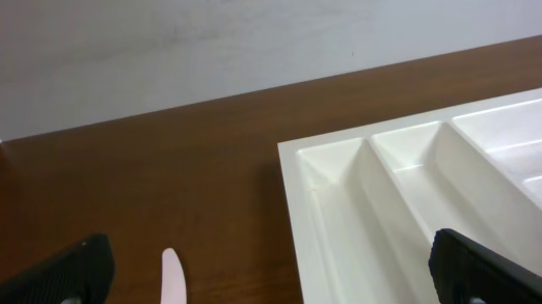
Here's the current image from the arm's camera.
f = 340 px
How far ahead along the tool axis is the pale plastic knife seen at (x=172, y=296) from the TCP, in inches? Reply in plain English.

To be level with the pale plastic knife seen at (x=172, y=296), the gripper must still advance 4.7 inches.

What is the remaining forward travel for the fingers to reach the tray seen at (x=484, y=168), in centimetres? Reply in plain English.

The forward distance from the fingertips along the tool axis to the tray seen at (x=484, y=168) is 17.0 centimetres.

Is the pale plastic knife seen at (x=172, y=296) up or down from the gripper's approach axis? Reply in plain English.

To aim directly at the pale plastic knife seen at (x=172, y=296), the end effector must shift, in its own frame, down.

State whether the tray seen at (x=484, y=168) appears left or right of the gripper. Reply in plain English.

The tray seen at (x=484, y=168) is positioned to the gripper's right.

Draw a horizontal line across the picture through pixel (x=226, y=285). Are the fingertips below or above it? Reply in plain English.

The fingertips appear above pixel (x=226, y=285) in the picture.

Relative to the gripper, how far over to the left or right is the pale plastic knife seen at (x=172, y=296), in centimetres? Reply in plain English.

The side offset from the fingertips to the pale plastic knife seen at (x=172, y=296) works out to 8.5 centimetres to the left.

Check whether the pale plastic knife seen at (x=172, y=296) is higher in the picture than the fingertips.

No.

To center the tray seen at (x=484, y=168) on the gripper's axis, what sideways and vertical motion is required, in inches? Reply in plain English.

To line the gripper up with the tray seen at (x=484, y=168) in its own frame, it should move 7.0 inches to the right and 3.2 inches down.

